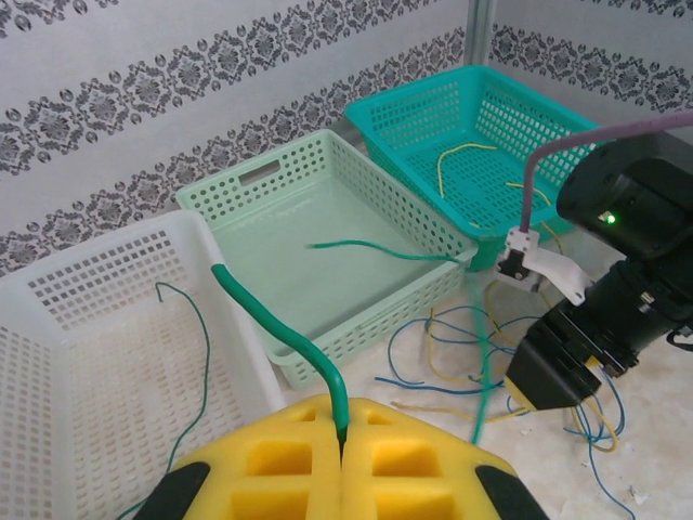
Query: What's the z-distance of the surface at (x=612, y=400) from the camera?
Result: 41.6 centimeters.
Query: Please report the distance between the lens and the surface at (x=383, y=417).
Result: 8.1 centimeters.
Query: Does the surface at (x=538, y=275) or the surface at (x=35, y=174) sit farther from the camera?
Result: The surface at (x=35, y=174).
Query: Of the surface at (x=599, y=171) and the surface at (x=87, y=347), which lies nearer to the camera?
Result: The surface at (x=599, y=171).
